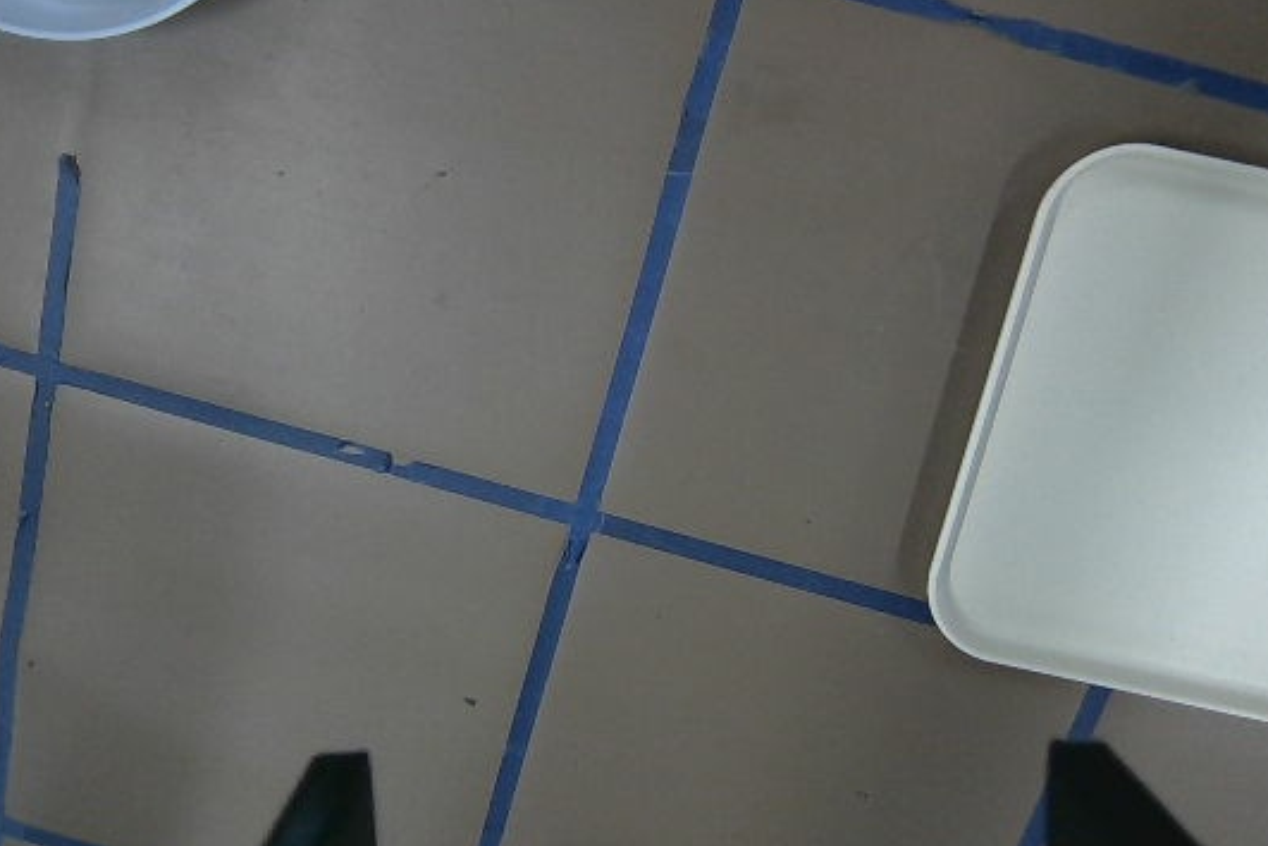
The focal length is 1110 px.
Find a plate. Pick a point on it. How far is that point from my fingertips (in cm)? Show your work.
Where the fingertips would meet: at (702, 770), depth ≈ 16.0 cm
Plate: at (1159, 531), depth ≈ 45.9 cm
Forward = object depth - fingertip depth = 45.9 - 16.0 = 29.9 cm
Right of the fingertips ≈ 21.1 cm
Down from the fingertips ≈ 0.9 cm
Total distance = √(forward² + right² + down²) = √(29.9² + 21.1² + 0.9²) = 36.6 cm
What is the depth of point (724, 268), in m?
0.450
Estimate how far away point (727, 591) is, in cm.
48.6
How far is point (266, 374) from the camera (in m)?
0.479
